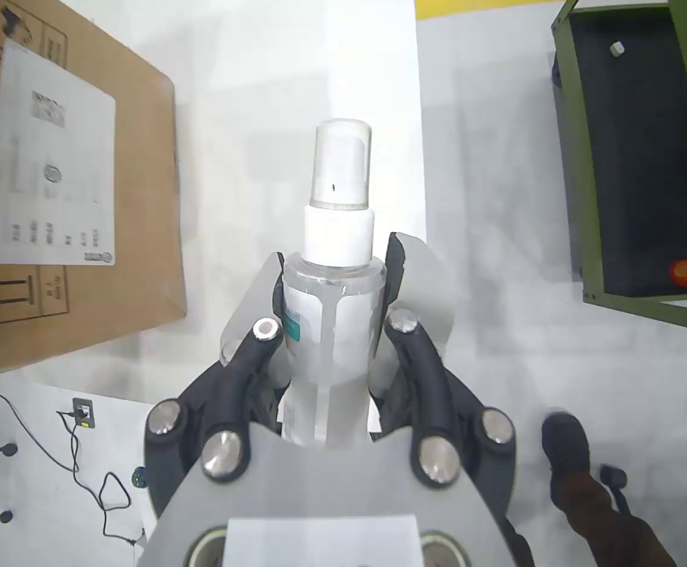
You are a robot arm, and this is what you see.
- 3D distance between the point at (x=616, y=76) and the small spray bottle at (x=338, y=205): 89.0 cm
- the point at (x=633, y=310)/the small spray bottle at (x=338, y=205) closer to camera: The small spray bottle at (x=338, y=205)
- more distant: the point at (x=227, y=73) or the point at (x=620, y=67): The point at (x=620, y=67)
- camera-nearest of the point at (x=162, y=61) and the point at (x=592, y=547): The point at (x=162, y=61)
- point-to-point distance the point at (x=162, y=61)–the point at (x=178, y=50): 2.0 cm
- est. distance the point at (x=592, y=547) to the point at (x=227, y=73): 101.5 cm
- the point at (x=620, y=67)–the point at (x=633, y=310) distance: 54.6 cm
